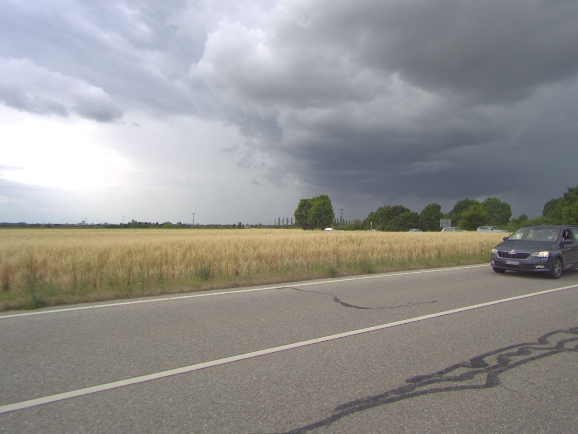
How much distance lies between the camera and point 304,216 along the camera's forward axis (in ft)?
257

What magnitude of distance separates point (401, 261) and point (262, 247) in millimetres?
4774

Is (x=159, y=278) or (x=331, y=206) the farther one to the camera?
(x=331, y=206)

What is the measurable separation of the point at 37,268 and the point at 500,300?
9.38 metres

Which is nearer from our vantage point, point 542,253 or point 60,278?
point 60,278

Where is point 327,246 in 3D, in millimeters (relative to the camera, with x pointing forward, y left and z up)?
(12327, -1345, -974)

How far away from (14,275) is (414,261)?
11.2 m

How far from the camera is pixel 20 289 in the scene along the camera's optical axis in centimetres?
724

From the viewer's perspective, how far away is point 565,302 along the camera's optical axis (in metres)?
6.64

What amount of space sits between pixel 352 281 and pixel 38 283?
674 centimetres

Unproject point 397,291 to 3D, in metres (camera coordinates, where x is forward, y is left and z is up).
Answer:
(7.55, -2.29, -1.51)

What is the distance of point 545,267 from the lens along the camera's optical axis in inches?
416

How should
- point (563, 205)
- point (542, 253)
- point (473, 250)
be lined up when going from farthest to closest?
point (563, 205), point (473, 250), point (542, 253)

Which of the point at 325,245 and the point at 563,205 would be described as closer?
the point at 325,245

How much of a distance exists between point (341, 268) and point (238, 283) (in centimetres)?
348

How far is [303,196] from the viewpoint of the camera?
7898 centimetres

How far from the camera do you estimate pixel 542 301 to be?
6.71 meters

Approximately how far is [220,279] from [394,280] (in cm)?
435

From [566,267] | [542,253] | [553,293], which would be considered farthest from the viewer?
[566,267]

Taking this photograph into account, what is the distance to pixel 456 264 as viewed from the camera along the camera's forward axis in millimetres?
12424

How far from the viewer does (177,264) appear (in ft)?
29.4

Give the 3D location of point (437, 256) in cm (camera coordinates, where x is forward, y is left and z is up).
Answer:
(1347, -558, -145)

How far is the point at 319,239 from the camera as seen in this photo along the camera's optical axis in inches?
519
